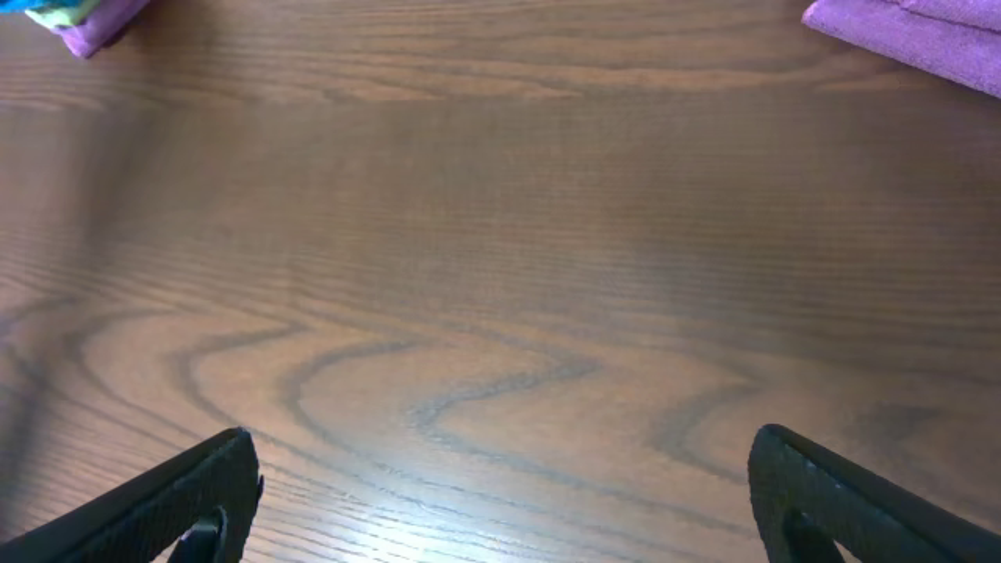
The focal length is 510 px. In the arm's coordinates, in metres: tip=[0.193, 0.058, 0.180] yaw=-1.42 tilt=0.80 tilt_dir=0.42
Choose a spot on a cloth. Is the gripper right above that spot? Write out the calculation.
Cloth: at (954, 49)
Spot straight below the gripper: (593, 461)
Gap right in the picture ≈ 0.201 m
Gap up in the picture ≈ 0.204 m
Picture right, in the arm's axes = (cos(yaw), sin(yaw)) = (cos(-1.42), sin(-1.42)) = (0.150, -0.989)
Picture up, in the arm's axes = (-sin(yaw), cos(yaw)) = (0.989, 0.150)
Move = gap right × picture right + gap up × picture up = 0.201 × (0.150, -0.989) + 0.204 × (0.989, 0.150) = (0.232, -0.168) m
Goal = tip + move = (0.193, 0.058) + (0.232, -0.168) = (0.425, -0.110) m
Distance to move = √(0.232² + (-0.168)²) = 0.286 m
Lined up (within 0.02 m)? 0.286 ≥ 0.02, so no
